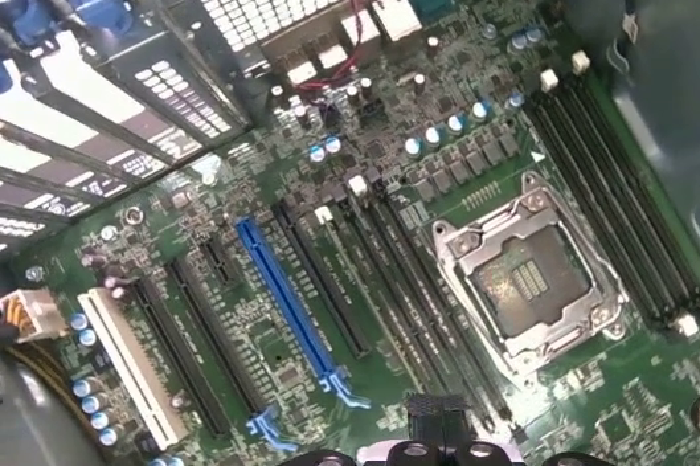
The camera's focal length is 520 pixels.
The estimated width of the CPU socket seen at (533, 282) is 78 millimeters.
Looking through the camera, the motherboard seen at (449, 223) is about 279 millimeters away.
